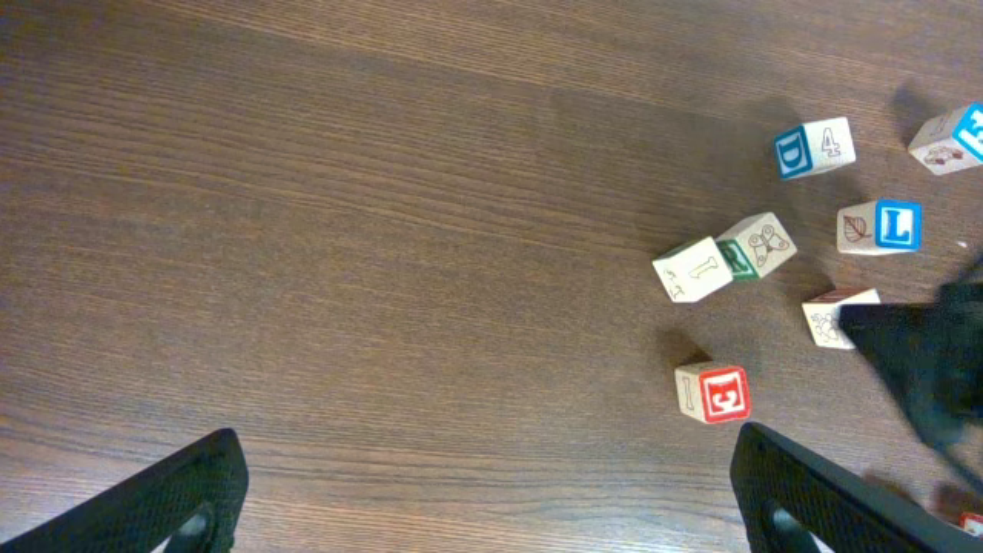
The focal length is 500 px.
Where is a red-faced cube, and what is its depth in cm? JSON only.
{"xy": [711, 383], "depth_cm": 29.5}
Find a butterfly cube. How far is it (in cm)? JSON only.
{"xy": [814, 146], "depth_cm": 31.0}
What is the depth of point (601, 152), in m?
0.328
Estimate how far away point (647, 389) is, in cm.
32.3
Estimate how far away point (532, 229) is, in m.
0.321
